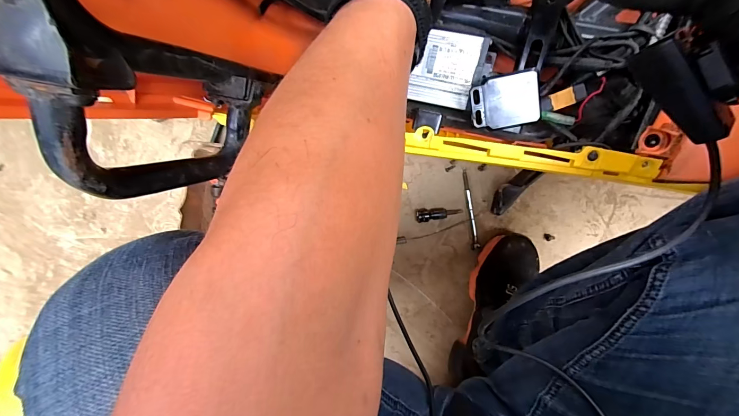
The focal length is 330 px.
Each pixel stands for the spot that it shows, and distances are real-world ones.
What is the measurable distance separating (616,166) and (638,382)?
18.5 cm

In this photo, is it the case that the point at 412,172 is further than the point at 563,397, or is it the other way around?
the point at 412,172

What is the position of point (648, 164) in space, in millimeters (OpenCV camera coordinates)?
(263, -41, 312)

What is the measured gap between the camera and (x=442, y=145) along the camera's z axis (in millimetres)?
338

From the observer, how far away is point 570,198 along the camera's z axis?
0.56m

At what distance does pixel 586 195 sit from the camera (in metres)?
0.56

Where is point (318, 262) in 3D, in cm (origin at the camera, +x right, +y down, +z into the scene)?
(-1.3, 1.4, 8.7)

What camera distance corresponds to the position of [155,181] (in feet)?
0.66

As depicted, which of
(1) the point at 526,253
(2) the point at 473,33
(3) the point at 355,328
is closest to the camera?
(3) the point at 355,328

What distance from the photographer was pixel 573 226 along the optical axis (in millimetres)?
565

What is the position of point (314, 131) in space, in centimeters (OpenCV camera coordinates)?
(-1.8, -2.5, 10.8)

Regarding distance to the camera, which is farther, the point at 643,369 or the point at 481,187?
the point at 481,187

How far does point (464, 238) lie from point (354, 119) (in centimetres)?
49.3

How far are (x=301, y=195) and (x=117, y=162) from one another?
64.1 centimetres

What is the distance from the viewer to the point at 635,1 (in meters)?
0.18

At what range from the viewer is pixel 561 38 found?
1.037 ft

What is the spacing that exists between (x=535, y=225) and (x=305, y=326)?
0.57 m

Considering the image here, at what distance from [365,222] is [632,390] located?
27.1 centimetres

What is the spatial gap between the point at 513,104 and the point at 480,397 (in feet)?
1.00

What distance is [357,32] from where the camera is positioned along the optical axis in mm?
157

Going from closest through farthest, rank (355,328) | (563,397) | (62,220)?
1. (355,328)
2. (563,397)
3. (62,220)

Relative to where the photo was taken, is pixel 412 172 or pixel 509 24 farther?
pixel 412 172

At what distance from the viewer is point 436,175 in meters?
0.56
